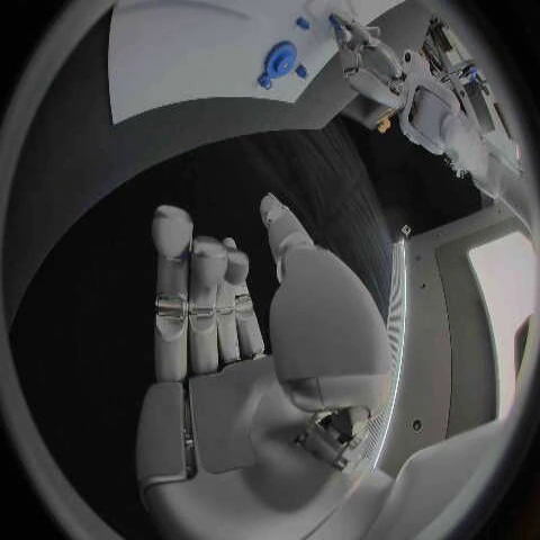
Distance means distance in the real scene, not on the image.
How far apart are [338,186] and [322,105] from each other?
1078 mm

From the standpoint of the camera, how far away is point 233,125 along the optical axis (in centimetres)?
26.5

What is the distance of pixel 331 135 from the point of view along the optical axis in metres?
1.415

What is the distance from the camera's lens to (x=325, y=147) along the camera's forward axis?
4.210 ft

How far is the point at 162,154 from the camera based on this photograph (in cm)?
19.7

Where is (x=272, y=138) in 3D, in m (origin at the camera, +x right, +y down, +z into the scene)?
(0.047, -0.707, 0.885)

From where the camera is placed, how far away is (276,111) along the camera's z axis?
30.7 cm

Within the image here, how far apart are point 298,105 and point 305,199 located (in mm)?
699

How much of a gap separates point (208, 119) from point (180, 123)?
5.6cm

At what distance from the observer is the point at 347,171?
4.952 ft

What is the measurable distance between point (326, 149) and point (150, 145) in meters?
1.614

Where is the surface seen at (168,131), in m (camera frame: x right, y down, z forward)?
(-0.150, -0.170, 0.167)

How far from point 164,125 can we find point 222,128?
0.425 feet

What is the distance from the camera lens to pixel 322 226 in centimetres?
108.8

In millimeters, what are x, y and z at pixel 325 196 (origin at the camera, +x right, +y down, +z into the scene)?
(501, -490, 1161)

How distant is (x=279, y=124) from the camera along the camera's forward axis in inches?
14.80

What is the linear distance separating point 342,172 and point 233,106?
1.634 metres

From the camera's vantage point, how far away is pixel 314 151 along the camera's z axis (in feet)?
3.782
